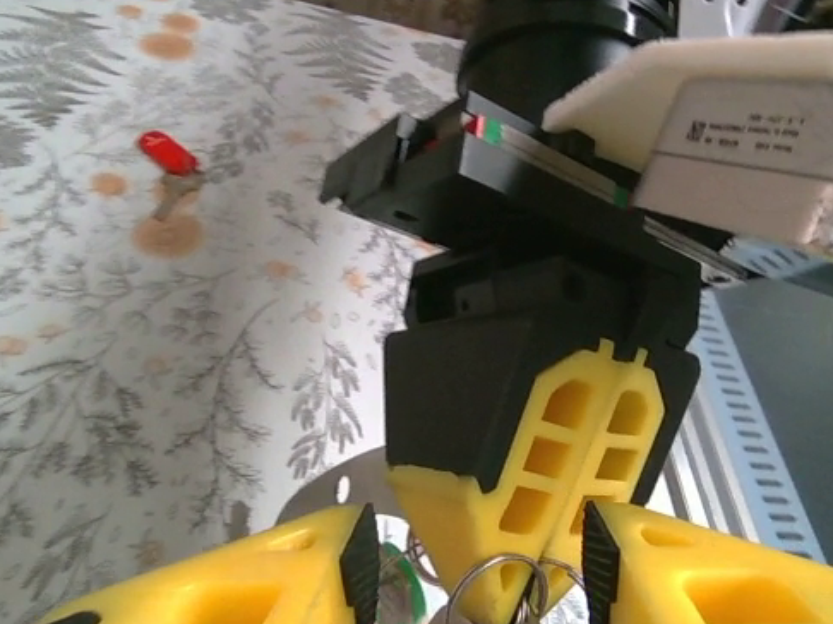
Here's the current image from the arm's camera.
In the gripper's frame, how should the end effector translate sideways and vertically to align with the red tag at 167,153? The gripper should go 20 cm left and 4 cm down.
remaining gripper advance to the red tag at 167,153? Around 36 cm to go.
